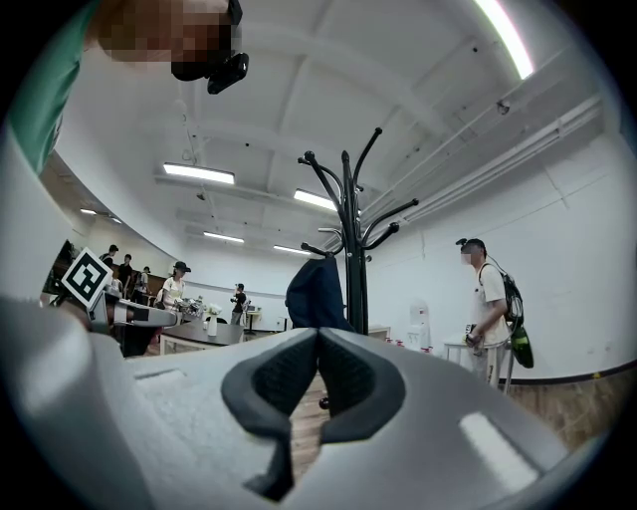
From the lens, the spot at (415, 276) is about 8.9 ft away.
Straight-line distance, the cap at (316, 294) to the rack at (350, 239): 0.5 ft.
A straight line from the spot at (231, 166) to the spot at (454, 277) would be 15.8 ft long.
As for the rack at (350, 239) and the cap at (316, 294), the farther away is the rack.
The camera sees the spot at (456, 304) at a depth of 6.1 ft.
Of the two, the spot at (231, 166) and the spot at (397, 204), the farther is the spot at (397, 204).
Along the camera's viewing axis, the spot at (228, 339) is 4.5 ft out.
